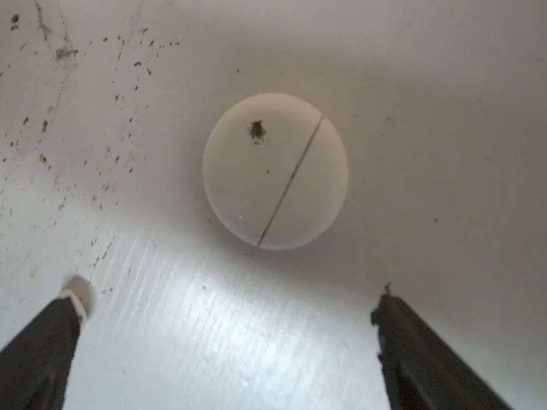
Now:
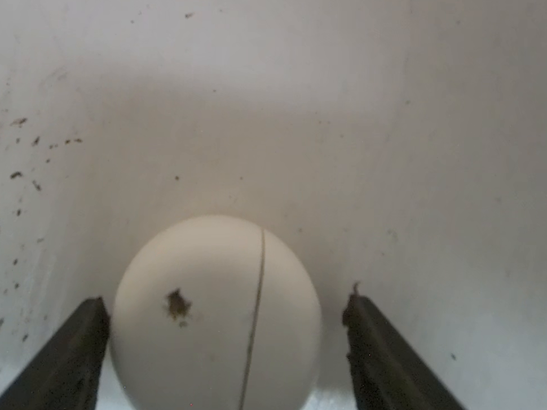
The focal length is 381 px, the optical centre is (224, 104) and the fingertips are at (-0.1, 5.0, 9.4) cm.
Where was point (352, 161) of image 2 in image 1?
[360, 69]
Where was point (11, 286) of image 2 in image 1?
[126, 135]
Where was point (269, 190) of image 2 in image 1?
[300, 85]
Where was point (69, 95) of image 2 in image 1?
[174, 14]
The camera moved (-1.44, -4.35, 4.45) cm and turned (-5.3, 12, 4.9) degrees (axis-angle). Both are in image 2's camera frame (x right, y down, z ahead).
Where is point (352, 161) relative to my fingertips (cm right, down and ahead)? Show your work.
Match in image 1: (360, 69)
Lens distortion: small
With the camera's turn undone = (360, 69) rotated by (5.3, -12, -4.9) degrees = (272, 28)
Disparity in y = 28 − 161 = -133 px
Pixels from centre = 28 − 104 = -76 px
Depth = (focal length × move down − pixels from centre × move ahead) ÷ disparity = (381 × (-4.35) − (-76) × 4.45) ÷ (-133) = (-1657.35 − (-338.2)) ÷ (-133) = -1319.15 ÷ (-133) = 9.9 cm
Right of the camera = (x − centre x) × depth ÷ focal length = (352 − 224) × 9.9 ÷ 381 = 3.3 cm
Down from the camera = (y − centre y) × depth ÷ focal length = (161 − 104) × 9.9 ÷ 381 = 1.5 cm
Offset = (right, down, depth) − fingertips = (3.3, 1.5, 9.9) − (-0.1, 5.0, 9.4) = (3.4, -3.5, 0.5) cm
If I closed now, would that point be between the fingertips? no
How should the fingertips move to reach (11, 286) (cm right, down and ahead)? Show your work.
Match in image 1: (126, 135)
Lens distortion: small
With the camera's turn undone = (126, 135) rotated by (5.3, -12, -4.9) degrees = (37, 113)
Disparity in y = 113 − 286 = -173 px
Pixels from centre = 113 − 104 = 9 px
Depth = (focal length × move down − pixels from centre × move ahead) ÷ disparity = (381 × (-4.35) − 9 × 4.45) ÷ (-173) = (-1657.35 − 40.05) ÷ (-173) = -1697.4 ÷ (-173) = 9.8 cm
Right of the camera ≈ -5.5 cm
Down from the camera ≈ 4.4 cm
Offset = (right, down, depth) − fingertips = (-5.5, 4.4, 9.8) − (-0.1, 5.0, 9.4) = (-5.4, -0.6, 0.4) cm
If I closed now, would that point be between the fingertips? no
